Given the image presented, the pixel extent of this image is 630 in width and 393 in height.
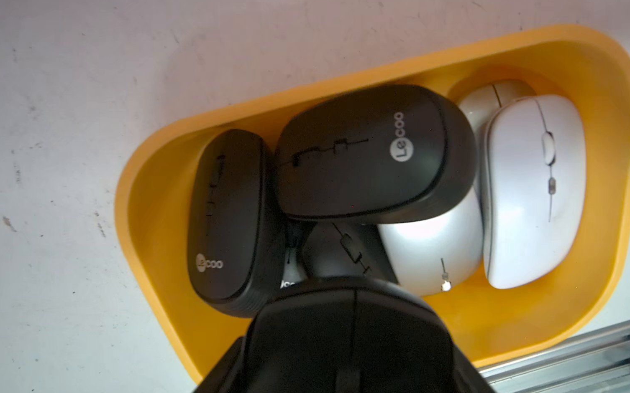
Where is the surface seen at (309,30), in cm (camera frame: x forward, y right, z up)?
(16.2, -0.2, 9.0)

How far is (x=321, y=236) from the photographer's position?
6.05 inches

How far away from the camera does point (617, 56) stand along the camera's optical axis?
0.110 m

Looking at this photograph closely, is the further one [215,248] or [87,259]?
[87,259]

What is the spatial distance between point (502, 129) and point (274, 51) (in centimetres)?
13.6

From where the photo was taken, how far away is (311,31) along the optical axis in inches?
6.40

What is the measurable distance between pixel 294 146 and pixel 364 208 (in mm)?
46

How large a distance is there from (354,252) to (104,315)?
201 millimetres

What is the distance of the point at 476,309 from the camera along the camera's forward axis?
0.182 m

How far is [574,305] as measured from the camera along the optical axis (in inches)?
6.39

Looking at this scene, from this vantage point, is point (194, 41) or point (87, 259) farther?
point (87, 259)

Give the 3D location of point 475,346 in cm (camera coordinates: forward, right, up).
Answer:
(16.8, 10.1, -8.8)

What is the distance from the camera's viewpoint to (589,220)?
6.03 inches

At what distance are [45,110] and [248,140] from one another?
128 millimetres

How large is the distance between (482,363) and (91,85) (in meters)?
0.280

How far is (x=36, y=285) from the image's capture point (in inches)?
8.65

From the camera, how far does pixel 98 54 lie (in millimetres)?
170

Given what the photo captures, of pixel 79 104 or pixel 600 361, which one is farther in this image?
pixel 600 361

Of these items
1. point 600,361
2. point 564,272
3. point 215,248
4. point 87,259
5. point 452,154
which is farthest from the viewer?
point 600,361

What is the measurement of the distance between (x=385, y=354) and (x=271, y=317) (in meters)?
0.031

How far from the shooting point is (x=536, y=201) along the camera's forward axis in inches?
5.56

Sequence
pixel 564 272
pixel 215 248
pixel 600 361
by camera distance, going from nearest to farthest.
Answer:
pixel 215 248
pixel 564 272
pixel 600 361

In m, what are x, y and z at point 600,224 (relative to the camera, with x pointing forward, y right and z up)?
(0.147, 0.166, -0.015)
